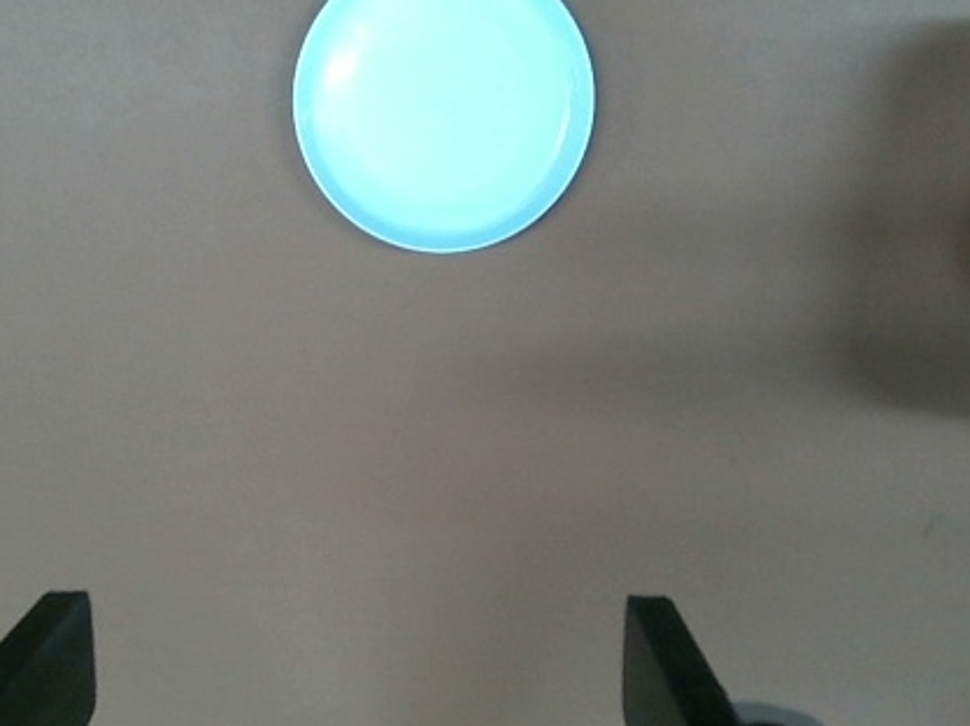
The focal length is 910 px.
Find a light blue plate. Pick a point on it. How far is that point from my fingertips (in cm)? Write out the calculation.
Where the fingertips would meet: pixel (357, 646), depth ≈ 16.4 cm
Light blue plate: pixel (445, 73), depth ≈ 56.4 cm
Ahead = object depth − fingertip depth = 56.4 − 16.4 = 40.0 cm
Right of the fingertips ≈ 3.0 cm
Down from the fingertips ≈ -20.7 cm
Straight-line distance = √(ahead² + right² + down²) = √(40.0² + 3.0² + (-20.7)²) = 45.1 cm
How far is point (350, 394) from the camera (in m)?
0.61
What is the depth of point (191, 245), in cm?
59.2
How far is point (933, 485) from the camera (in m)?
0.62
